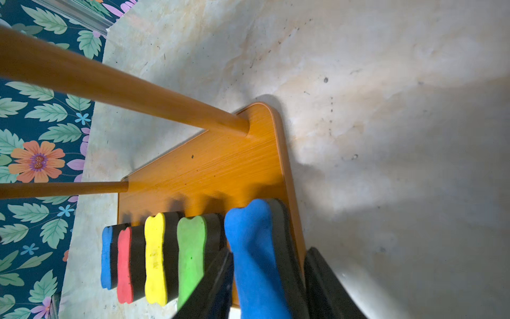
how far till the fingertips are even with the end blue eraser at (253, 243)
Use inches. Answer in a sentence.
Along the gripper's pointing direction, the end blue eraser at (253, 243) lies ahead of the fingertips by 0.2 inches.

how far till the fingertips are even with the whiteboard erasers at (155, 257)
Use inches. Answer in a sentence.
Along the gripper's pointing direction, the whiteboard erasers at (155, 257) lies ahead of the fingertips by 1.8 inches.

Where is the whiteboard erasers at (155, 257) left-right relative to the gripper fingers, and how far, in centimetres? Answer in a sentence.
The off-center distance of the whiteboard erasers at (155, 257) from the gripper centerline is 10.0 centimetres left.

